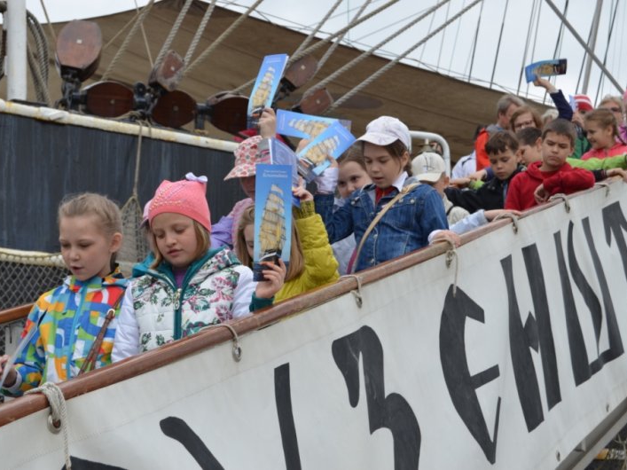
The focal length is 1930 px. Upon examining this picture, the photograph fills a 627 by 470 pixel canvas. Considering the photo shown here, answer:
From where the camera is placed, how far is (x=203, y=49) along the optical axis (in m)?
20.7

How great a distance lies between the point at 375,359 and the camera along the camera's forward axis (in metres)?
5.33

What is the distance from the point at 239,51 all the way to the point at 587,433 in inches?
513

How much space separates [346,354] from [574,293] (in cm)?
299

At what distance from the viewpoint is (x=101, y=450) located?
363 centimetres

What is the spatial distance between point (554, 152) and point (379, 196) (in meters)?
2.22

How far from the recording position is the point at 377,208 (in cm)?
733

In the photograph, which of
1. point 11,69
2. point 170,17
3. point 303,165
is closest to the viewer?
point 303,165

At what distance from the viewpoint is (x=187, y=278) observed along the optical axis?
5470 mm

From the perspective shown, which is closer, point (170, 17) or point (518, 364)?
point (518, 364)

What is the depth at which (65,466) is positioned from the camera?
11.4 feet

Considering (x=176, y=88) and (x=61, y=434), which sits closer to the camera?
(x=61, y=434)

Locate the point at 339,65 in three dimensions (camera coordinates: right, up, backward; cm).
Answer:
(27, 180, -2039)

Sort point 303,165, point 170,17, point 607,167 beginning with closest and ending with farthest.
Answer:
point 303,165 → point 607,167 → point 170,17

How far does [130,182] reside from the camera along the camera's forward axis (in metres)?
12.4

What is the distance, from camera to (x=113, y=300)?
18.7 ft

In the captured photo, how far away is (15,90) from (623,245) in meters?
4.55

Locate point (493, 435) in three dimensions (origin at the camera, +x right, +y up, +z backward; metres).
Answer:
(0.60, -0.67, -6.40)

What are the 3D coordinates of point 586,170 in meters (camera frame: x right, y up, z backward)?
(1.29, 0.30, -9.12)

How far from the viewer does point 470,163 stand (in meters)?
13.1

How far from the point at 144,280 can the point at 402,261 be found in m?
0.77

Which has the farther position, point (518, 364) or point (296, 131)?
point (518, 364)

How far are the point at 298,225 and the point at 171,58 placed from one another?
22.1 feet
